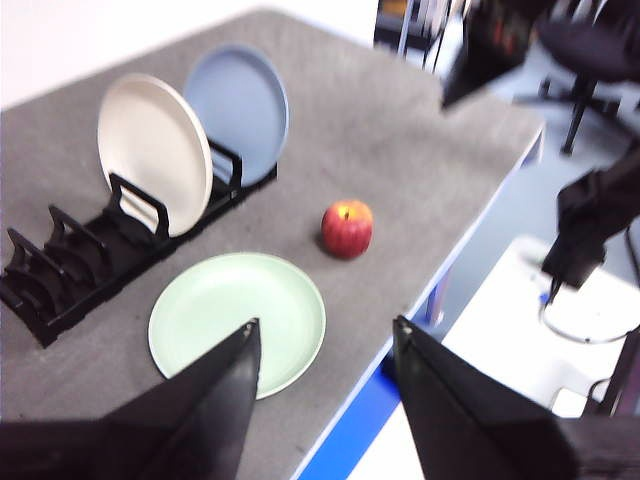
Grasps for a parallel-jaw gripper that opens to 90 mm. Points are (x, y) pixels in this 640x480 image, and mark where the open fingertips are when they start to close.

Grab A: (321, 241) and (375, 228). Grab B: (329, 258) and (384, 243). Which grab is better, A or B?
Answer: A

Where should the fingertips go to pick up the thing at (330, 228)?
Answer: [[314, 225], [378, 236]]

